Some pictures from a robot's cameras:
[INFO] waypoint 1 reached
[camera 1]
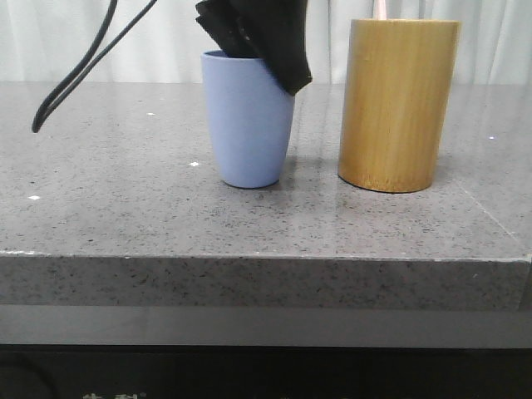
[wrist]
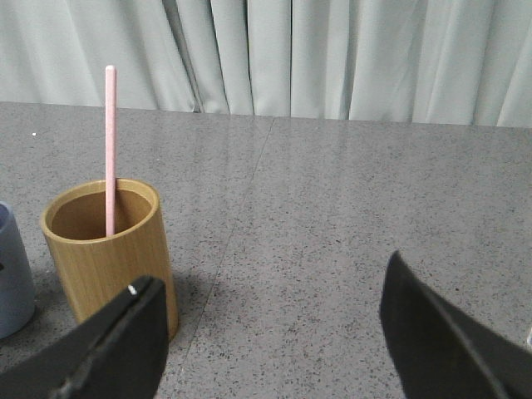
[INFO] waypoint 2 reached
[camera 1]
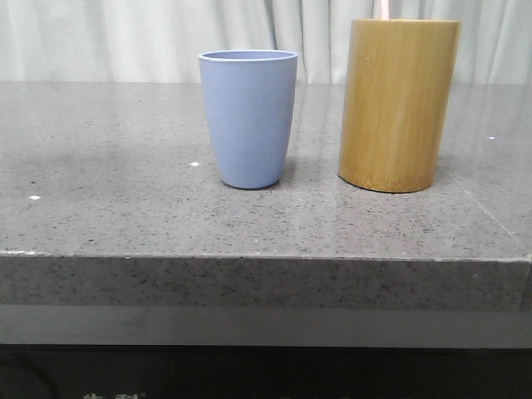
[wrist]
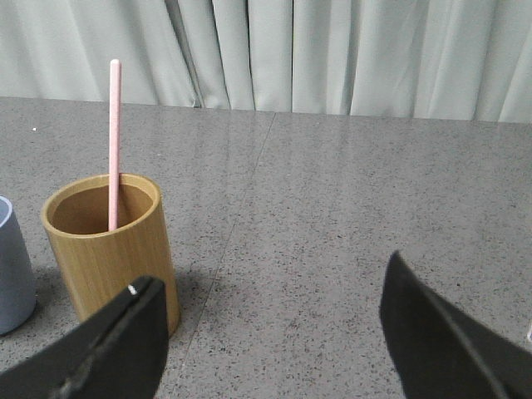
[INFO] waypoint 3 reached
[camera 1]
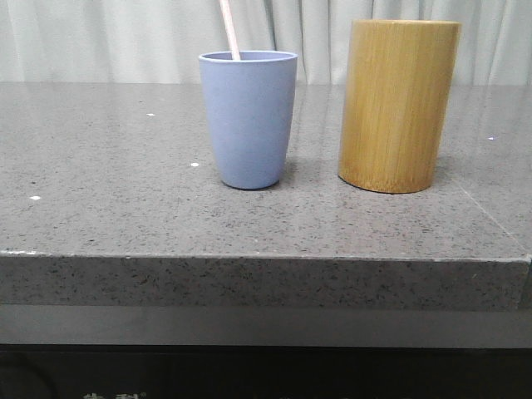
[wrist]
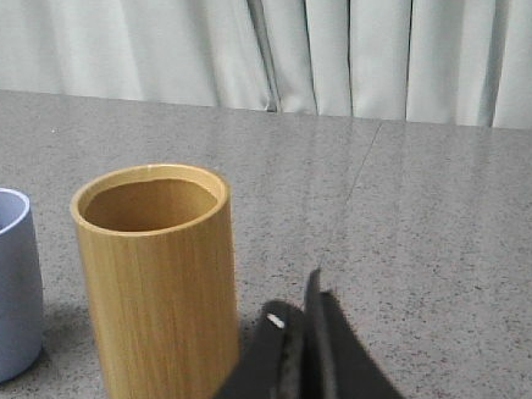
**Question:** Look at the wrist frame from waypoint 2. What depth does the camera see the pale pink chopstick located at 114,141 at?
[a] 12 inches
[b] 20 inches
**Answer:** [a]

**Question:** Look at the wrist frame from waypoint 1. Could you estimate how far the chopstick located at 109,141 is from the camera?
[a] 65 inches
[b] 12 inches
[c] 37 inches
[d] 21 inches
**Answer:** [b]

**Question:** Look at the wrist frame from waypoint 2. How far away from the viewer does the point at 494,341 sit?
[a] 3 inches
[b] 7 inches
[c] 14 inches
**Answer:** [a]

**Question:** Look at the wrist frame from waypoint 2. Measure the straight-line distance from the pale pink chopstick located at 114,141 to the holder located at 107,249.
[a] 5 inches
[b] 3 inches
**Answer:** [b]

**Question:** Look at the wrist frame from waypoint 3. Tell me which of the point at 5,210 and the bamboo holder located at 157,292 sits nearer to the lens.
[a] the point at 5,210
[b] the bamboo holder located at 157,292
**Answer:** [b]

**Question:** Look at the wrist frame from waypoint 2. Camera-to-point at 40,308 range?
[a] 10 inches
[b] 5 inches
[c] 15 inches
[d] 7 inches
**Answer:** [c]

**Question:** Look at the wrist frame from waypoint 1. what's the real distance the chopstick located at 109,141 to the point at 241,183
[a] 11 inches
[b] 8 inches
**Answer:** [a]

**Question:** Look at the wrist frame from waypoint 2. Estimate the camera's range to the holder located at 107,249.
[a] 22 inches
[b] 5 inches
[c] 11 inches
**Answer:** [c]

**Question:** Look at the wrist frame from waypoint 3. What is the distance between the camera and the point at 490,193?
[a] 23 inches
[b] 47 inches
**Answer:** [a]

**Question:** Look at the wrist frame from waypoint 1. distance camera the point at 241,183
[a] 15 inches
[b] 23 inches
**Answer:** [b]

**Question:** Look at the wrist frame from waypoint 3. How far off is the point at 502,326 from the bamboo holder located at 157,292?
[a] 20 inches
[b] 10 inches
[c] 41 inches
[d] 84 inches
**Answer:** [b]

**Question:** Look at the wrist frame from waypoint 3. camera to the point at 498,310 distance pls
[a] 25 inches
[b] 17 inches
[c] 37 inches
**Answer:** [b]

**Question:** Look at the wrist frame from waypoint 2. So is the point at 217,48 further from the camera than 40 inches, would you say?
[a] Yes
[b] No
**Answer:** [b]

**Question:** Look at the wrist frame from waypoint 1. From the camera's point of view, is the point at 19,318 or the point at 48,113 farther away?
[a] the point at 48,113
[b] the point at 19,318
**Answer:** [a]

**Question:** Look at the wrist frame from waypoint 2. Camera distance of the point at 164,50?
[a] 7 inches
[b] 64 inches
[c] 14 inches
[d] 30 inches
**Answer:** [d]

